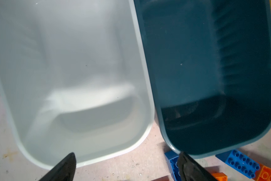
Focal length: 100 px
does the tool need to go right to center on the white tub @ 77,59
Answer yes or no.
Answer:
no
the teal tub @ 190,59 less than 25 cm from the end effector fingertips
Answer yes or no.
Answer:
yes
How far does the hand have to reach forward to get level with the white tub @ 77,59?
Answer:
12.5 cm
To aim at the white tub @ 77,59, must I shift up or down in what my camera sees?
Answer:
up
